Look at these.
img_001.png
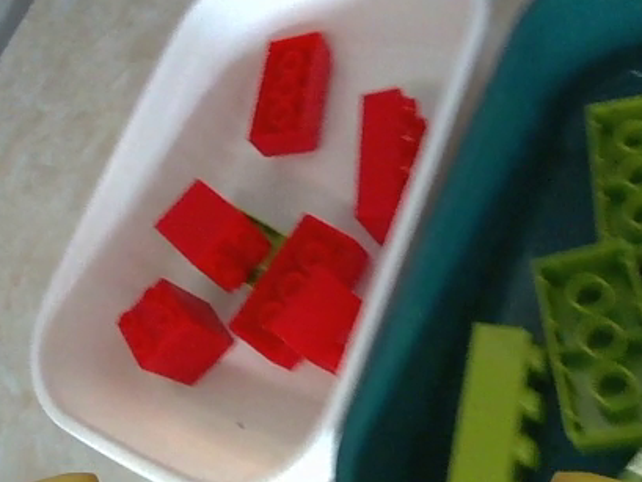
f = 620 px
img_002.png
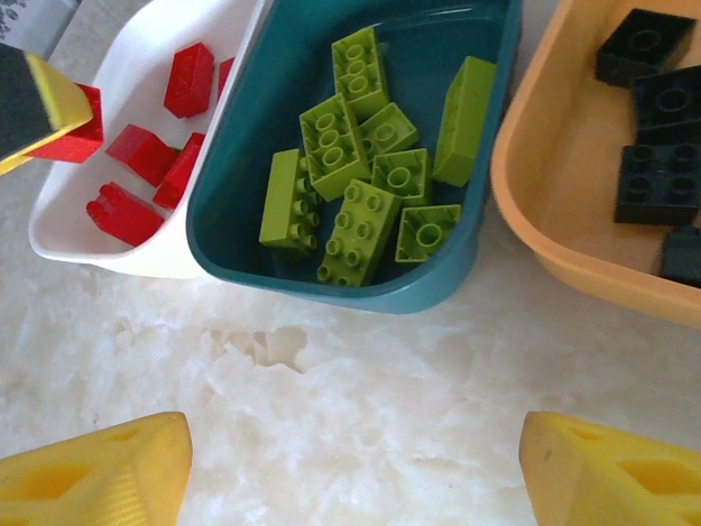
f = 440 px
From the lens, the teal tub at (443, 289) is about 21 centimeters away.
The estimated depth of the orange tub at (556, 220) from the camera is 22 centimeters.
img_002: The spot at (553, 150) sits 23 centimeters from the camera.
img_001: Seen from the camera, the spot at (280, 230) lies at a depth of 32 centimeters.
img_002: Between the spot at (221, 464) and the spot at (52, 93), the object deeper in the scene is the spot at (221, 464).
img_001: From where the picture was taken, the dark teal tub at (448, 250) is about 22 centimeters away.
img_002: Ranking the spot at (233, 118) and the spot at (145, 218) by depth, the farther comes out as the spot at (145, 218).
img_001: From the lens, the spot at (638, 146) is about 24 centimeters away.
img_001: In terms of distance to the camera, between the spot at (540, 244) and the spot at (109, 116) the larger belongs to the spot at (109, 116).
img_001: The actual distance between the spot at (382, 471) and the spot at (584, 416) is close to 7 centimeters.
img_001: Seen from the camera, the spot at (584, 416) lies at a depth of 19 centimeters.
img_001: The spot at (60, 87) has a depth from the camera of 47 centimeters.
